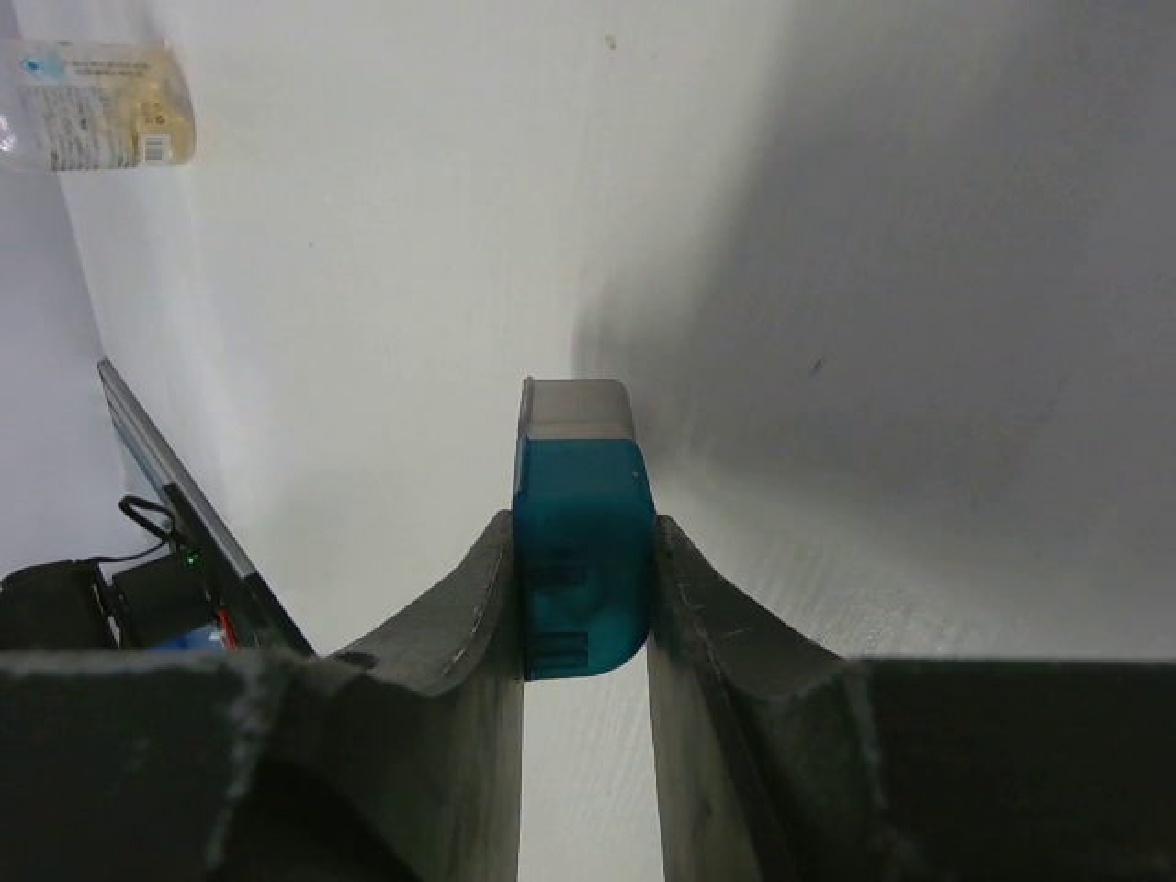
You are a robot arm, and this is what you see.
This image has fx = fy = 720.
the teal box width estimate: 2.3 centimetres.
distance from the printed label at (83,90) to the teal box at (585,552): 32.2 centimetres.
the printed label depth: 29.5 centimetres.
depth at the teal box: 11.6 centimetres.
